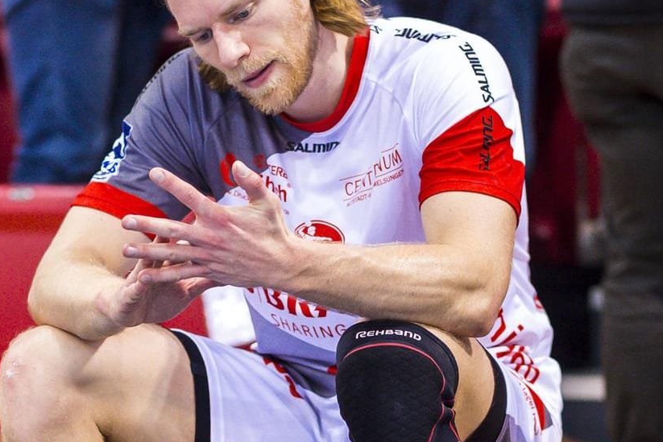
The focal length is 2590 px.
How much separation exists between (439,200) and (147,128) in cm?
59

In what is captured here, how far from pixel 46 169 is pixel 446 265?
107 inches

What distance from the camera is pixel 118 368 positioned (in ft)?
11.1

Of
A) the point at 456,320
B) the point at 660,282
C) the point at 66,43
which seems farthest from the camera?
the point at 66,43

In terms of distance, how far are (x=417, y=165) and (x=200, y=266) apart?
56 cm

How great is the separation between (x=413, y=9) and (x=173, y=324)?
0.86 metres

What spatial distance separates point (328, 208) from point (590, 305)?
2376mm

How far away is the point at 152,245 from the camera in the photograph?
3.16 meters

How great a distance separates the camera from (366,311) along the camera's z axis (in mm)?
3144

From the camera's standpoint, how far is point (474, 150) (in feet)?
11.1

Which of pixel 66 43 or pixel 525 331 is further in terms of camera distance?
pixel 66 43

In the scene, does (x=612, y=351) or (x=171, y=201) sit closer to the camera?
(x=171, y=201)

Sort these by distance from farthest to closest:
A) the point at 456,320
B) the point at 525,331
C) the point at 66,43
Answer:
the point at 66,43, the point at 525,331, the point at 456,320

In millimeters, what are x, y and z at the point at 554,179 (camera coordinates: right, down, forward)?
(569, -105, 6610)

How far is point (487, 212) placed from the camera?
10.8ft

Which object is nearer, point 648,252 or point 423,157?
point 423,157

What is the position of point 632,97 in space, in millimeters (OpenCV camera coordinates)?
(552, -226, 4747)

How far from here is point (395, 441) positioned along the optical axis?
119 inches

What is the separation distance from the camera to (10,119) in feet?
22.9

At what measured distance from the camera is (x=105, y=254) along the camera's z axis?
11.9 feet

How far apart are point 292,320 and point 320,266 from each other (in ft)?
2.08

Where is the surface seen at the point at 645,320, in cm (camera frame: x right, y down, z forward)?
(56, 18, 464)

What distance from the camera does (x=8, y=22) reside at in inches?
225
